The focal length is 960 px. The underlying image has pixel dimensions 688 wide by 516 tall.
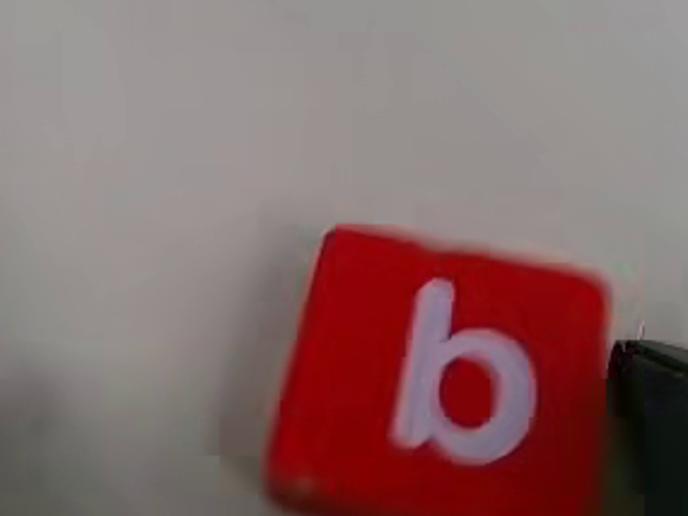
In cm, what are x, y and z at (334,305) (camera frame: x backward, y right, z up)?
(-10.7, -0.1, -0.5)

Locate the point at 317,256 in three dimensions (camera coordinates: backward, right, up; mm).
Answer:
(-111, -3, 0)

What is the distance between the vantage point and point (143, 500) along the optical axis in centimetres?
10.6

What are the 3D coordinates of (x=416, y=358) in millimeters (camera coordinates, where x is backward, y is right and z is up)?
(-105, 8, -11)

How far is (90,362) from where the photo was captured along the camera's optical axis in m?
0.113

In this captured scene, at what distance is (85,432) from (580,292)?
5.9 centimetres

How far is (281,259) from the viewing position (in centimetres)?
12.2

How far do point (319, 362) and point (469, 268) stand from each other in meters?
0.021

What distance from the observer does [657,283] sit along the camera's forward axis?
0.405 feet

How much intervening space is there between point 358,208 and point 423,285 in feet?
0.068

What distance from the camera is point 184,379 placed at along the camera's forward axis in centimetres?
11.3

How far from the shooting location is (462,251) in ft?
0.365

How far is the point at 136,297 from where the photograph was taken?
0.118 metres

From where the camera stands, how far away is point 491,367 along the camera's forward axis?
0.344 feet

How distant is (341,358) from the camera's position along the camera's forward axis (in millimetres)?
104

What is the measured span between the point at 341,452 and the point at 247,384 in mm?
19
